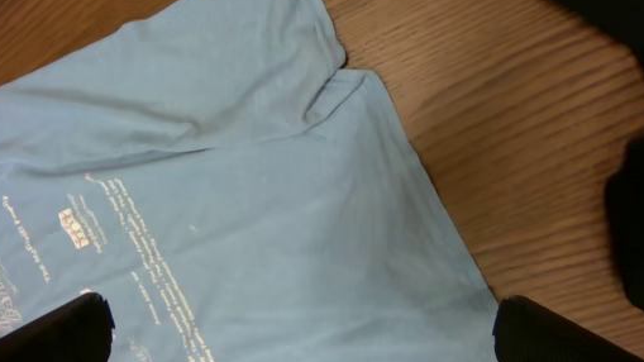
> Can you tell how far the spot at pixel 14,79 is from the camera?
(a) 63.3 centimeters
(b) 37.7 centimeters
(b) 37.7 centimeters
> How far is the spot at pixel 459,125 from me, looking through this camera?
(a) 30.1 centimeters
(b) 20.5 centimeters
(a) 30.1 centimeters
> Does the gap between the lens and the spot at pixel 43,136 exceed 90 centimeters?
(a) Yes
(b) No
(b) No
> Quick sanity check: the spot at pixel 6,70 more than 71 centimeters out from the camera?
(a) Yes
(b) No
(b) No
